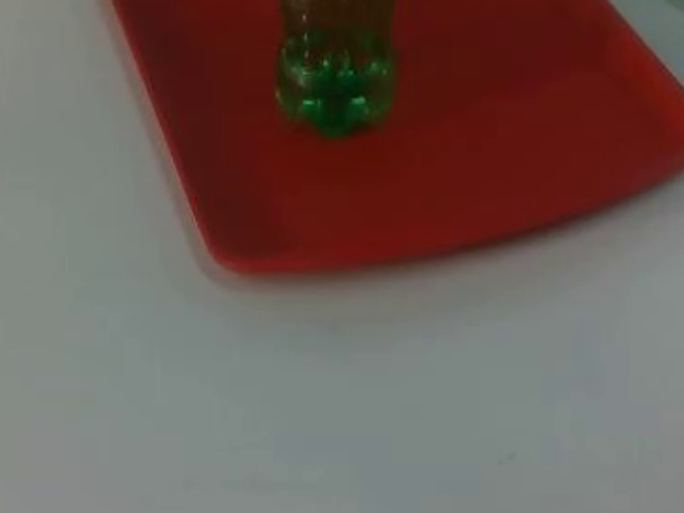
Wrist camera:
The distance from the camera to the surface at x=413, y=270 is 21.1in.
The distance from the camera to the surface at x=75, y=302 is 20.4in.
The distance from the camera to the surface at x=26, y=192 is 22.3in.
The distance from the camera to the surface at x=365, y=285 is 20.8in.
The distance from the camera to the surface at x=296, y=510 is 17.7in.
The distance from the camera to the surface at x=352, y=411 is 18.9in.
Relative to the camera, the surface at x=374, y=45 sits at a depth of 22.4in.
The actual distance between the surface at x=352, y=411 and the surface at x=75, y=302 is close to 5.5in.
